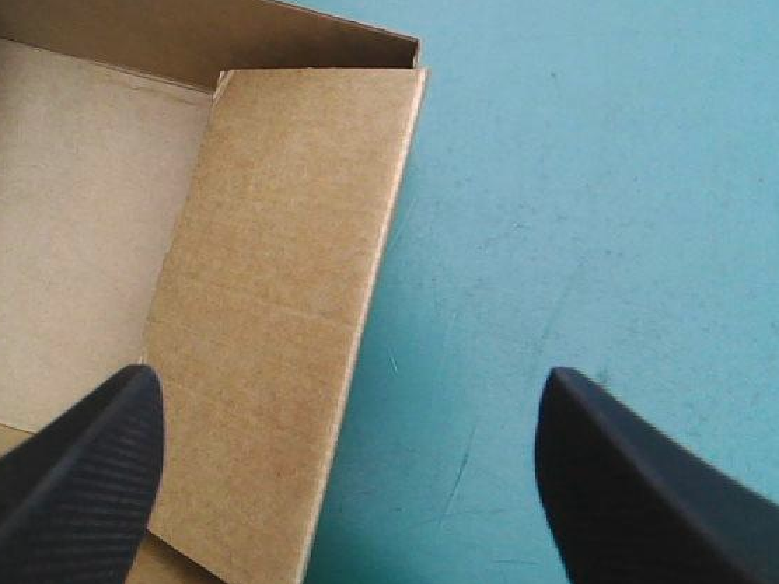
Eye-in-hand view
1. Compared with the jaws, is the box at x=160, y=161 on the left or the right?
Left.
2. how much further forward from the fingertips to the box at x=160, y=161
~0.222 m.
